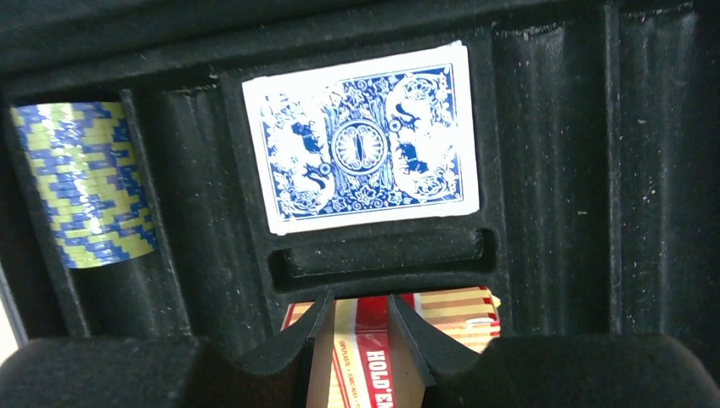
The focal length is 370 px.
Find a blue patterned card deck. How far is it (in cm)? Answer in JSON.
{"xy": [363, 138], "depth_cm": 14.9}
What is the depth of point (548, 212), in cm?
16.4
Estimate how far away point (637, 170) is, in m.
0.16
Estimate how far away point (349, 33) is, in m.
0.13
